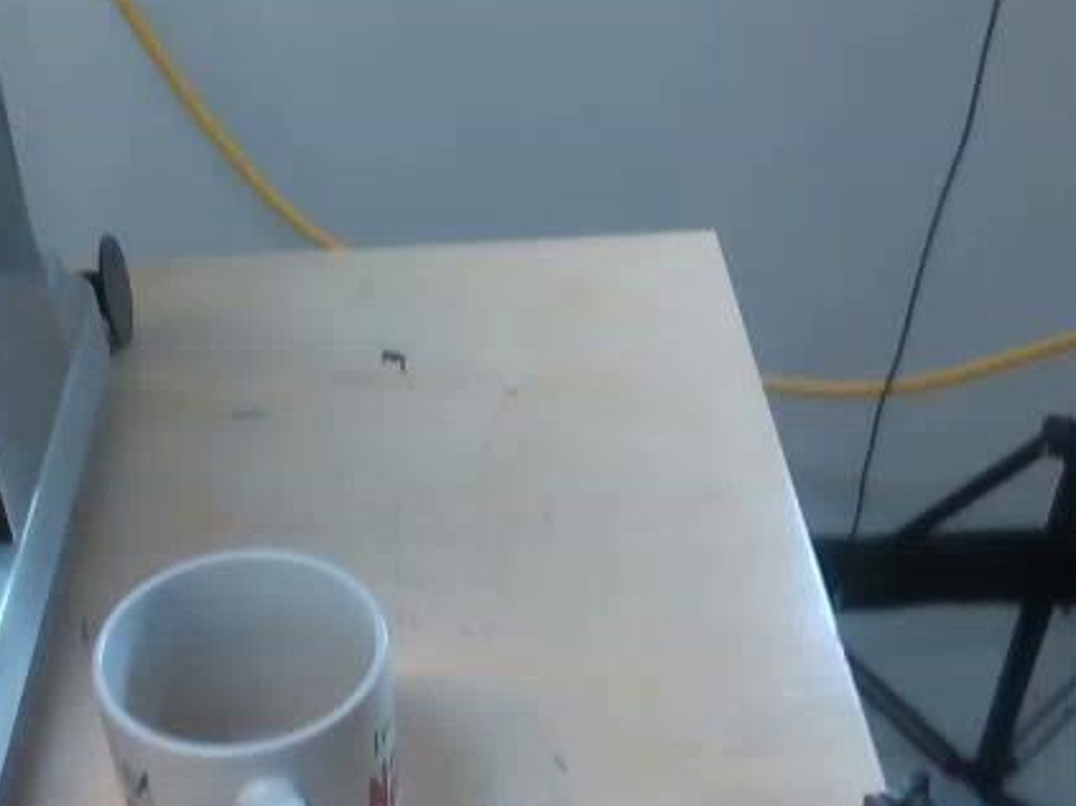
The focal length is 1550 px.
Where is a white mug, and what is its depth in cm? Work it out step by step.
Position in the image: (253, 769)
Edges: (126, 801), (398, 784)
Span in pixels = √((398 − 126)² + (801 − 784)²) = 273 px
Real span ≈ 7.7 cm
Distance = focal length × real span ÷ span in pixels = 1550 × 7.7 ÷ 273 = 43.7 cm
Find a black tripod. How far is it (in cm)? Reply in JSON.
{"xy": [1049, 554], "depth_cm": 126.3}
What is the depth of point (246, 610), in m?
0.466
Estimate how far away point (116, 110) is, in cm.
115.5
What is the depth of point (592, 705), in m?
0.533
